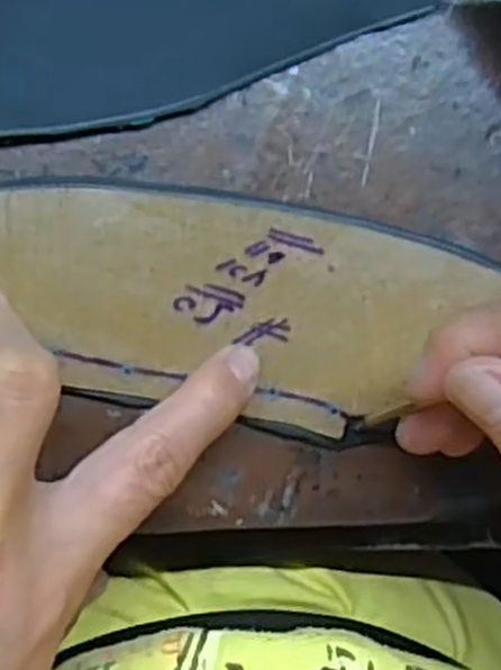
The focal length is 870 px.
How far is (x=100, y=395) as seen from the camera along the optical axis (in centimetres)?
25.1

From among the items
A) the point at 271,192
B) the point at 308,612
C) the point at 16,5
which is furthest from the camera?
the point at 308,612

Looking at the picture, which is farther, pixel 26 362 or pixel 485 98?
pixel 485 98

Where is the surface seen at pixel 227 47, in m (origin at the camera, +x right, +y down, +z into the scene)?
(-0.007, -0.086, 0.253)

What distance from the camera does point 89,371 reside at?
0.249m

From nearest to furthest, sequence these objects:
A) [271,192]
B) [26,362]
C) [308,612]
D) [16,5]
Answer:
[26,362] < [16,5] < [271,192] < [308,612]

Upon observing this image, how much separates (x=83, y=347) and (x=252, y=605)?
0.360 ft

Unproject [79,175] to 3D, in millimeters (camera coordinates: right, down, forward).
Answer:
(-50, -46, 250)

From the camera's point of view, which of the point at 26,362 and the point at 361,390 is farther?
the point at 361,390

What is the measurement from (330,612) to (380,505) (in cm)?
5.5

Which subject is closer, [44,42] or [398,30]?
[44,42]

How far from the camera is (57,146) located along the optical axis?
247mm

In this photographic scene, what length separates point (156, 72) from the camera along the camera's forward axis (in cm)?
24.8

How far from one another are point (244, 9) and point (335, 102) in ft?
0.130

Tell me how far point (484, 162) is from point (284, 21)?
77 mm

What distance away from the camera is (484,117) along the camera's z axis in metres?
0.272

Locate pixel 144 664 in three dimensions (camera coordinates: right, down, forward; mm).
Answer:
(-28, 86, 239)

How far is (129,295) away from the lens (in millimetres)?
250

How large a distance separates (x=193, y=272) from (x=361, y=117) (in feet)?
0.235

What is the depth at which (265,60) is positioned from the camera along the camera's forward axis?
10.11 inches

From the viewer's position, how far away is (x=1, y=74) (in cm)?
23.8

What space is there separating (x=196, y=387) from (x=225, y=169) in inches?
2.63

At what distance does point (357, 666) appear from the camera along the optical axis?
251mm
